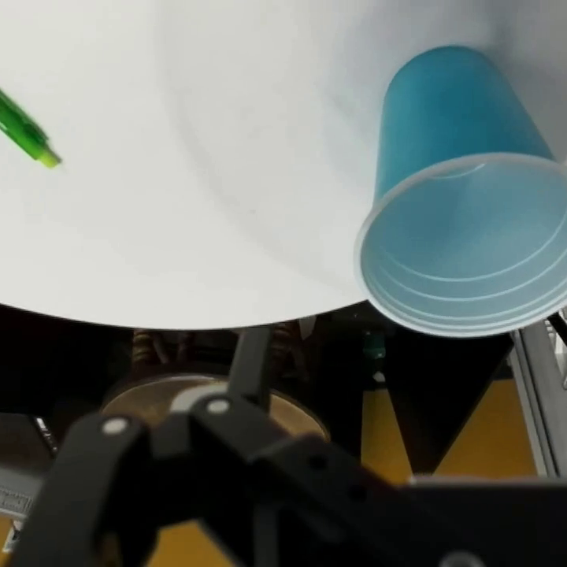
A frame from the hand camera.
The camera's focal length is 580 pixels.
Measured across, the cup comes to 0.081 m.
